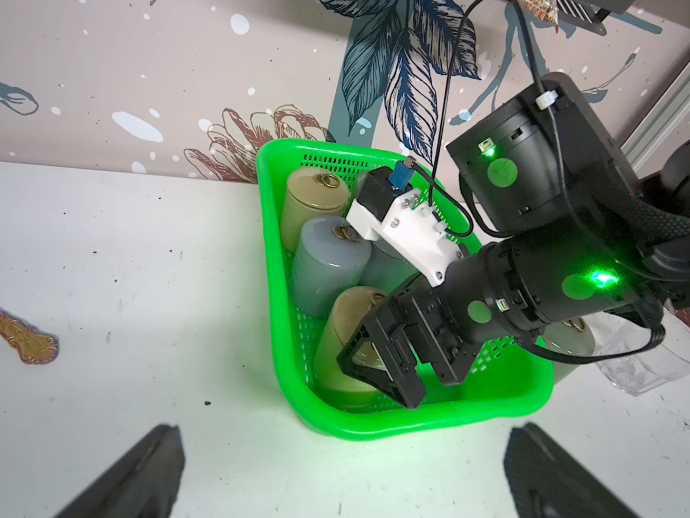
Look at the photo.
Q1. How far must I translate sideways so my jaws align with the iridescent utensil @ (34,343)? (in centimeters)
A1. That's 27 centimeters to the left.

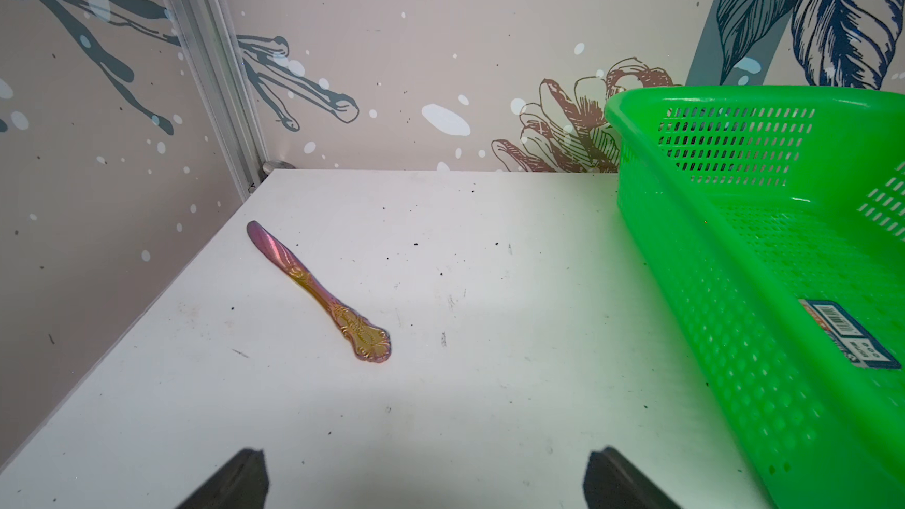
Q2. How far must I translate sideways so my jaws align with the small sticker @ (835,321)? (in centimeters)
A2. That's 28 centimeters to the right.

